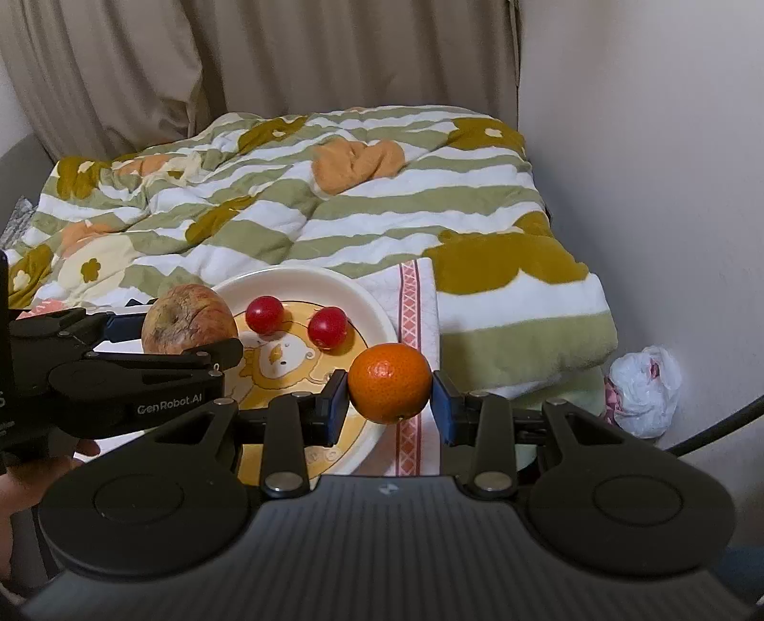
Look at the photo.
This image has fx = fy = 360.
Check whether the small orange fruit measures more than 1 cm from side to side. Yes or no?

Yes

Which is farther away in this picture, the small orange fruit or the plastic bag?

plastic bag

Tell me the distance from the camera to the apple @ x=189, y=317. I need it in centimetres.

20.3

